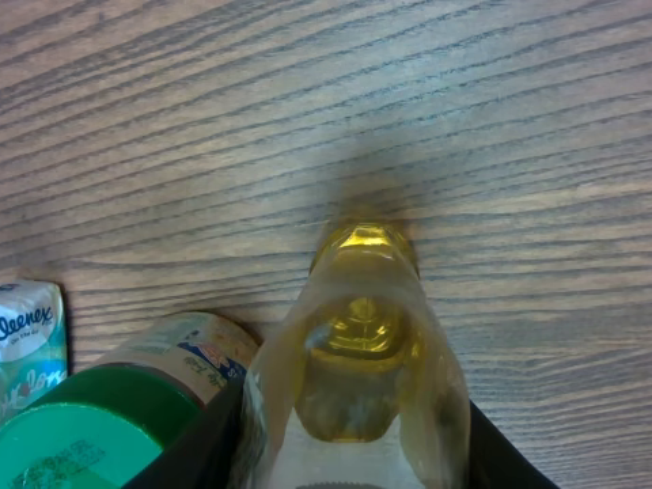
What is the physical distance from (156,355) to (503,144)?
0.15 m

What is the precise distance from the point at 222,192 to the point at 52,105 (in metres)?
0.09

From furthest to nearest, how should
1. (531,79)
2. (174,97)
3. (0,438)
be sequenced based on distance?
(174,97), (531,79), (0,438)

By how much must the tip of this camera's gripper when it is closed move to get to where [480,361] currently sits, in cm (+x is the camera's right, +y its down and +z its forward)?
(6.2, 1.8, 9.6)

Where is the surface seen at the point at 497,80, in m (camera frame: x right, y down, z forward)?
(0.069, -0.066, 0.172)

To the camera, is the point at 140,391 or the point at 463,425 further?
the point at 140,391

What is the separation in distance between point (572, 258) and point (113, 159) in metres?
0.20

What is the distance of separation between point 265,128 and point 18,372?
0.14 meters

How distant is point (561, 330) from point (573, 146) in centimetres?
7.8

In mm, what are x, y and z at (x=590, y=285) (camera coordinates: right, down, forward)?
(112, 18, 178)

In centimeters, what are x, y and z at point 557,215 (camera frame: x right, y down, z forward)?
(9.6, -1.2, 17.6)

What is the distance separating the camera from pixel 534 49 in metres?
0.17

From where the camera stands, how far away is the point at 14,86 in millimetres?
203

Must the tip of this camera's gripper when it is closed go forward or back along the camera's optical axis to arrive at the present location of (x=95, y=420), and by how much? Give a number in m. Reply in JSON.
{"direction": "forward", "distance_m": 0.030}

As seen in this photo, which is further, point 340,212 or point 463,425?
point 340,212

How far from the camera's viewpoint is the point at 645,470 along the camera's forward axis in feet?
0.61

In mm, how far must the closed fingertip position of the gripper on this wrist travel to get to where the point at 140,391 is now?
74

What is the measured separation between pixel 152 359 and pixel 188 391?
0.059 feet

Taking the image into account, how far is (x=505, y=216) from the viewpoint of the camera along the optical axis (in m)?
0.18

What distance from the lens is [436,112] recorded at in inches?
6.97

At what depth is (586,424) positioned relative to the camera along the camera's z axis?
0.19 metres

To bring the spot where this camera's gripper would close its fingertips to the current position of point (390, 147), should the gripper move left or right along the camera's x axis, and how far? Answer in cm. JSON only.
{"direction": "right", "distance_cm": 2.1}

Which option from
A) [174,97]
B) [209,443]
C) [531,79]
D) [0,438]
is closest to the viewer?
[209,443]

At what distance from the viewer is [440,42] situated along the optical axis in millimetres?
173

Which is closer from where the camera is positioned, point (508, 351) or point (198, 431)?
point (198, 431)

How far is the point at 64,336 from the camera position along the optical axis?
214 millimetres

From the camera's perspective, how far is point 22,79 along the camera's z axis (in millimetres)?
202
